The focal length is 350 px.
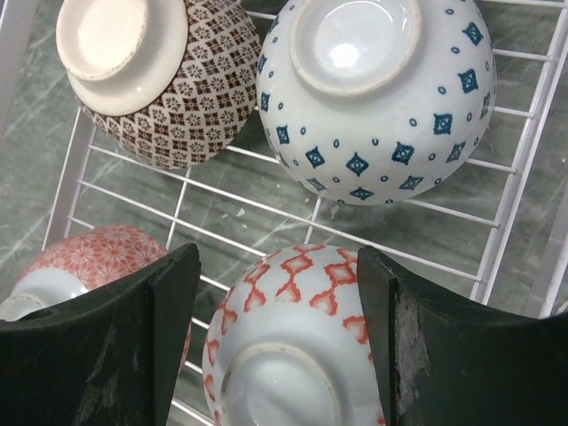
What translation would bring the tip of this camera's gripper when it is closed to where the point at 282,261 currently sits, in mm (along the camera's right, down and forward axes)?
(-1, 7, 13)

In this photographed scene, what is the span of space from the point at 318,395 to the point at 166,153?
146mm

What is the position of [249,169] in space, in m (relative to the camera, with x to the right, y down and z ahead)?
(-0.029, -0.029, 0.251)

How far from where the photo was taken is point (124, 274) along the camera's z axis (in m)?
0.186

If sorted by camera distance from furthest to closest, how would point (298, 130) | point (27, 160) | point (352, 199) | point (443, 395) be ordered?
1. point (27, 160)
2. point (352, 199)
3. point (298, 130)
4. point (443, 395)

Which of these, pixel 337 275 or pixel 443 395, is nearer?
pixel 443 395

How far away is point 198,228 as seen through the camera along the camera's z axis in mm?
241

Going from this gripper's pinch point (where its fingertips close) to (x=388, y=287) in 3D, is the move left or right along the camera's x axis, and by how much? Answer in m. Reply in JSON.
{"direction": "right", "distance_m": 0.032}

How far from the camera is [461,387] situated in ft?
0.213

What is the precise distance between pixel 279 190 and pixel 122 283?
0.510 feet

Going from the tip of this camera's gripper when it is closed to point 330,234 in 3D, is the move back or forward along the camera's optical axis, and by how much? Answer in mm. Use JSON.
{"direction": "forward", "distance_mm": 82}

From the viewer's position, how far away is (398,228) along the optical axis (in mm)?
218

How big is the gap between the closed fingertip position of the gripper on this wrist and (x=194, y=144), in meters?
0.085

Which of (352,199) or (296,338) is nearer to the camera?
(296,338)

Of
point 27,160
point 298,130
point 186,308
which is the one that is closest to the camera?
point 186,308

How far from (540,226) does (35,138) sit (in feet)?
1.322

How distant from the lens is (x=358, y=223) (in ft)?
0.740

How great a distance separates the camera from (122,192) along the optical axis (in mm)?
285

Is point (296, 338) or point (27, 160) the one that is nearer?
point (296, 338)

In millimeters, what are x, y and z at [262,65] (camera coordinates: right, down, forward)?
(-13, -64, 154)

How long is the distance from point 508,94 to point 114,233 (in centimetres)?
24.7

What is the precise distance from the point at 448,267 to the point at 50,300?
0.718ft

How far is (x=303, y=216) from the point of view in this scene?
9.34 inches

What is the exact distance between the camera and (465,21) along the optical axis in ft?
0.419

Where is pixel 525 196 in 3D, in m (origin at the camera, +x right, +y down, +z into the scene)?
(0.135, -0.008, 0.198)

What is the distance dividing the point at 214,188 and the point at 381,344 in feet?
0.554

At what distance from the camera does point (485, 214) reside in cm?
20.4
